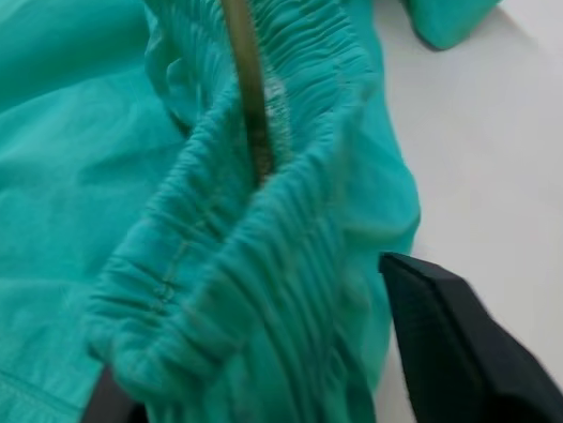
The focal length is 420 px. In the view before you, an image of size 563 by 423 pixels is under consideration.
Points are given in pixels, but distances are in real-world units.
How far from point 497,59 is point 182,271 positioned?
8.36 inches

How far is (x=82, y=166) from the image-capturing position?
0.442 feet

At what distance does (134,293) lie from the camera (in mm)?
62

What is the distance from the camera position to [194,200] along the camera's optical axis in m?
0.07

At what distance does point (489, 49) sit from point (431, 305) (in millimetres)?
191

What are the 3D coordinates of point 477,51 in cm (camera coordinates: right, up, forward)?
(9.8, 7.9, 21.7)

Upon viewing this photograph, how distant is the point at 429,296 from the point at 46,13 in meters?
0.17

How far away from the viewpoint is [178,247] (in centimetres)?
6.6

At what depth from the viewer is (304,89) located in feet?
0.31

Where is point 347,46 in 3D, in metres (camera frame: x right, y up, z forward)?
(0.015, 0.038, 0.099)

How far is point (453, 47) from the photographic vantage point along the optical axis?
21.6 cm

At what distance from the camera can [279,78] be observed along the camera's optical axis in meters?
0.10

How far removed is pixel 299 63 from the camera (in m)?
0.10

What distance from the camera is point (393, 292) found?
0.09 m

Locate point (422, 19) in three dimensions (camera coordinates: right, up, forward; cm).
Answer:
(6.9, 9.4, 21.4)

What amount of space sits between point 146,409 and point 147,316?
0.043 feet
